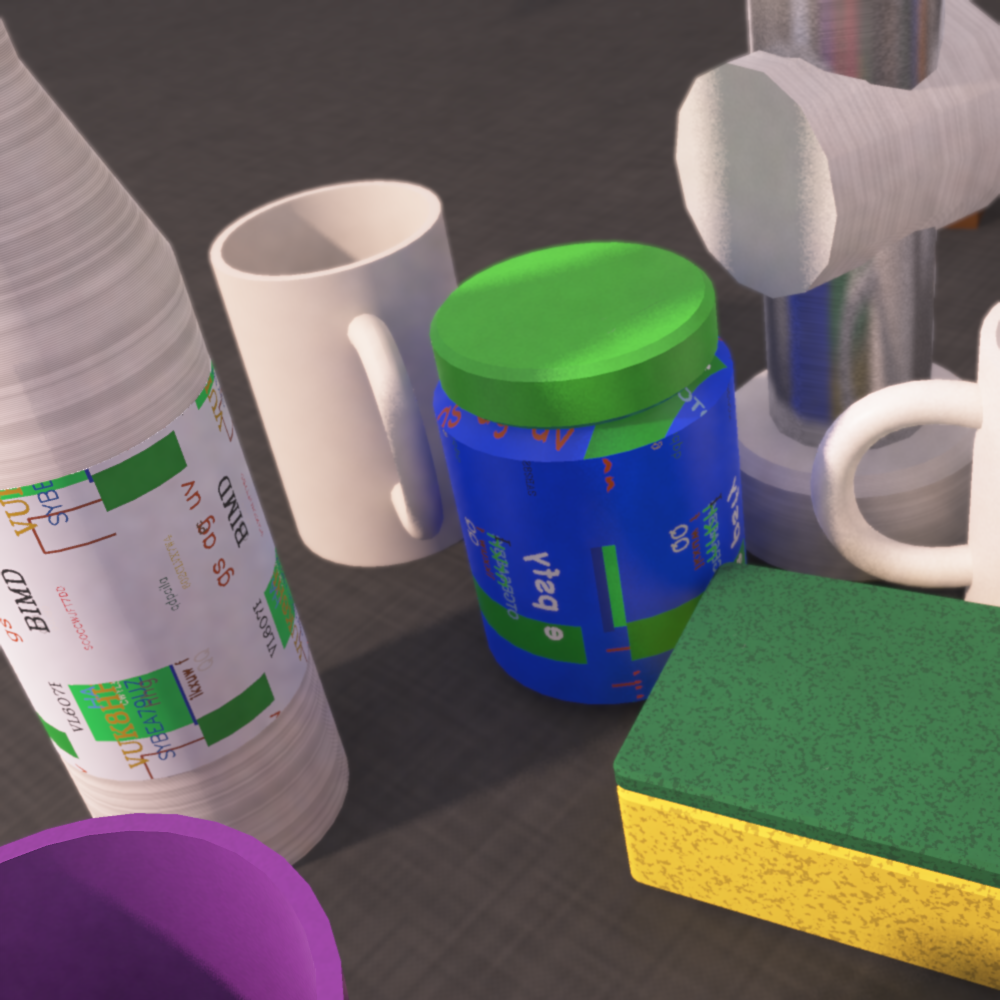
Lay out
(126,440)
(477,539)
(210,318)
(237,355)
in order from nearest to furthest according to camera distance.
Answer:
(126,440) → (477,539) → (237,355) → (210,318)

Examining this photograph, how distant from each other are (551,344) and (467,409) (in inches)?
0.94

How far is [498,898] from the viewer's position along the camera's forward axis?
270 millimetres

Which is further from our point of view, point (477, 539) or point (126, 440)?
point (477, 539)

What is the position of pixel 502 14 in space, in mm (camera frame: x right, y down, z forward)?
(2, -349, 891)

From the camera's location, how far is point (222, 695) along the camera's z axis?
256 millimetres

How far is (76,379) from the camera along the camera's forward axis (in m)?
0.211

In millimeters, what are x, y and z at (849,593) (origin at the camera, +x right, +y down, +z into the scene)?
(78, 21, 277)

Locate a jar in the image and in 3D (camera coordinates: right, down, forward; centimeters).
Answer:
(589, 459), at (1.9, -0.9, 26.2)

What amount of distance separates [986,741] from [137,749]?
0.168 metres

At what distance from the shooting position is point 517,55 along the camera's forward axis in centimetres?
79.9

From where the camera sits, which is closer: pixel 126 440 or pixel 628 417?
pixel 126 440

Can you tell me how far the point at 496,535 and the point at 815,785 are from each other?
0.091 meters

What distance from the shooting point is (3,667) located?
1.200 feet

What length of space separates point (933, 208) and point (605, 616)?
0.120 metres

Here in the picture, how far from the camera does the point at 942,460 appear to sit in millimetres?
314

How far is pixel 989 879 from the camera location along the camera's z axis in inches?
8.49

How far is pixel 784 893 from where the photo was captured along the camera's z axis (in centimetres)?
24.4
